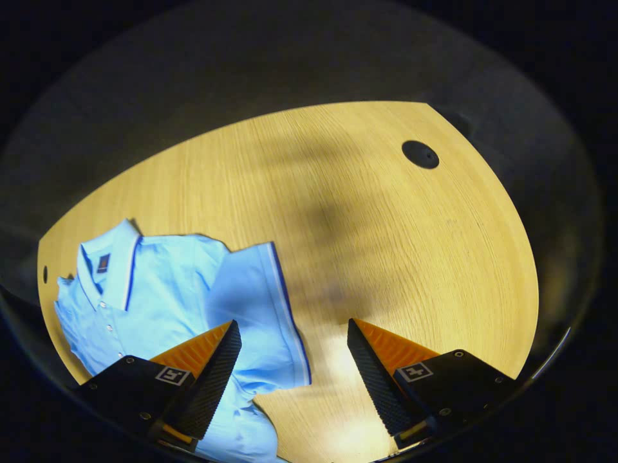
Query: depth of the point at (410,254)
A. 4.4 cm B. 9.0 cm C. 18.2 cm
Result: C. 18.2 cm
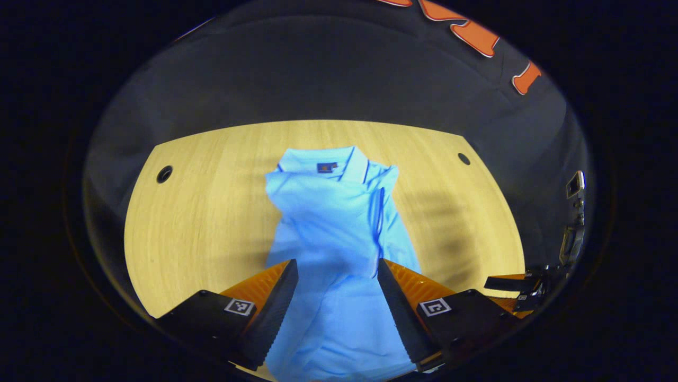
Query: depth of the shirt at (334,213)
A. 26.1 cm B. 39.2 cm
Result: A. 26.1 cm
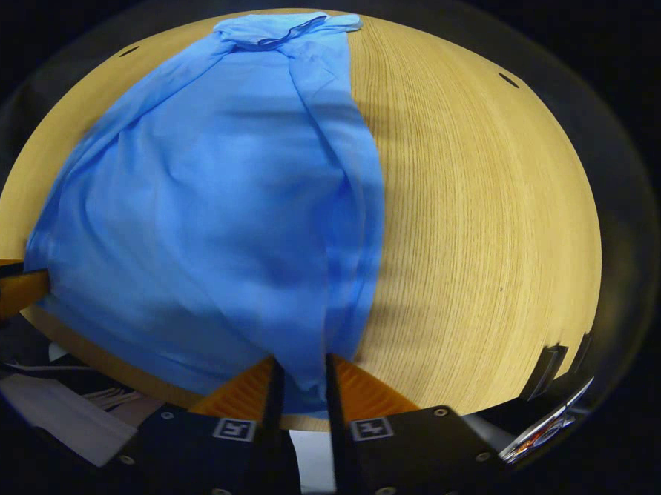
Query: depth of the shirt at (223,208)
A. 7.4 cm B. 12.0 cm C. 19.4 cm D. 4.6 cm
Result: B. 12.0 cm
